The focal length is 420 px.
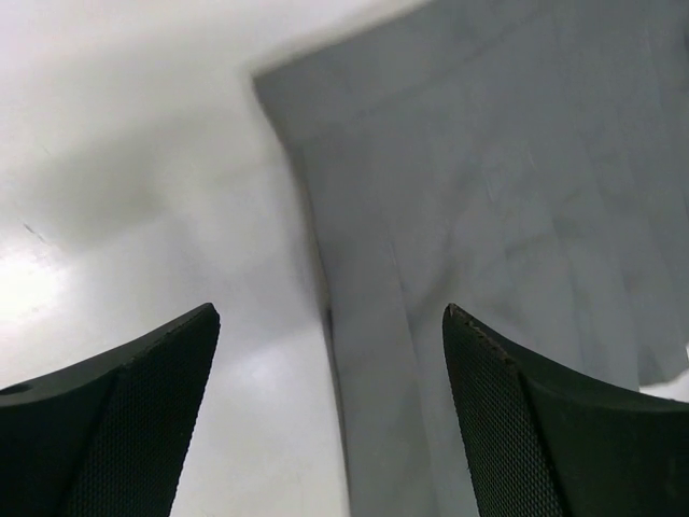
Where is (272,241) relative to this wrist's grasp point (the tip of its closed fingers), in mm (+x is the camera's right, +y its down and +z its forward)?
(-32, -28, 77)

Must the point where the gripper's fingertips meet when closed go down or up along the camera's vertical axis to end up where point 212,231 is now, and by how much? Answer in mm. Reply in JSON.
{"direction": "up", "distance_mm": 32}

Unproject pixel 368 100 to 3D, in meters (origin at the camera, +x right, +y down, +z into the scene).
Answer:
(0.014, -0.090, 0.236)

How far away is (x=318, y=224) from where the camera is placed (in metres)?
0.236

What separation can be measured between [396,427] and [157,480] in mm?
212

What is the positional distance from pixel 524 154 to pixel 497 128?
31mm

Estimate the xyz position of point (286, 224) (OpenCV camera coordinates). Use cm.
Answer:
(-3.1, -2.0, 22.8)

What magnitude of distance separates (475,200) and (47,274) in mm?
244

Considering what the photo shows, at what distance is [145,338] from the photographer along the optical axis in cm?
10.8

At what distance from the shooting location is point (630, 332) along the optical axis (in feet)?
1.306

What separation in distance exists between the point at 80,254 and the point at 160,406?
11.7 centimetres

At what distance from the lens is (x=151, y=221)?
0.198 m

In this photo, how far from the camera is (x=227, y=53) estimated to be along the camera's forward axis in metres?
0.200

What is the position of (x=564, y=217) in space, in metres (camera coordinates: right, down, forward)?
(0.171, -0.035, 0.326)

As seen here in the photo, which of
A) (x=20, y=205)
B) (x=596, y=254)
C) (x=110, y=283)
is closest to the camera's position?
(x=20, y=205)

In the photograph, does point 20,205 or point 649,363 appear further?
point 649,363

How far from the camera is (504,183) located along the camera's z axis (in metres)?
0.292

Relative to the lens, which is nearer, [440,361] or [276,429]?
[276,429]

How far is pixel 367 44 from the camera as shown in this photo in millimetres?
230

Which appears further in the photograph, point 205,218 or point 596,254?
point 596,254

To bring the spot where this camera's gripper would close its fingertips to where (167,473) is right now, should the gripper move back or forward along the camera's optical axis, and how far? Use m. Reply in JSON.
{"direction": "back", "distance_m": 0.040}

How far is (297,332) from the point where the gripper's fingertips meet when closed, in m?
0.099

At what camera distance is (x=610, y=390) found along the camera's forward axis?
7.6 centimetres

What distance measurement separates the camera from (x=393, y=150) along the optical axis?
249 mm

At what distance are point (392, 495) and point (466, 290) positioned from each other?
0.513 feet

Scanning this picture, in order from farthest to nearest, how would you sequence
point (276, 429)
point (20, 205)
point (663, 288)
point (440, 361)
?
point (663, 288) → point (440, 361) → point (276, 429) → point (20, 205)

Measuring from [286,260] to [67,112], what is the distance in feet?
0.391
